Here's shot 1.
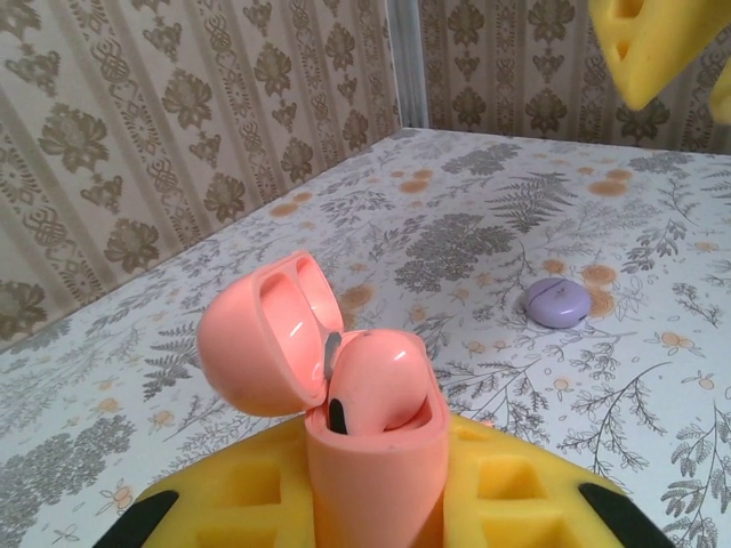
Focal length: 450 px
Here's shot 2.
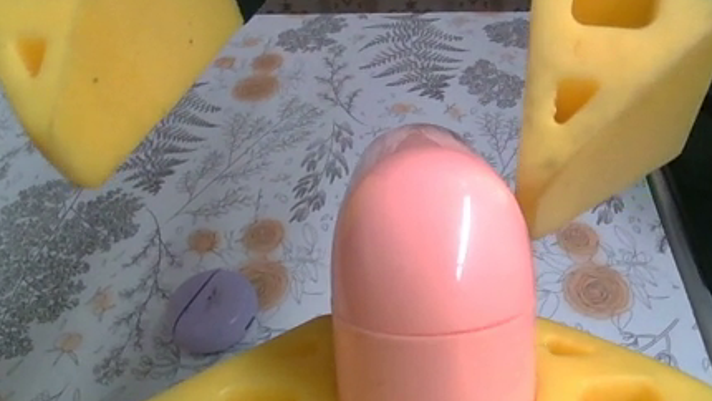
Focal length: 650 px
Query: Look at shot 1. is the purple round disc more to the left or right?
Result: right
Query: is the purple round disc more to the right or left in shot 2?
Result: left
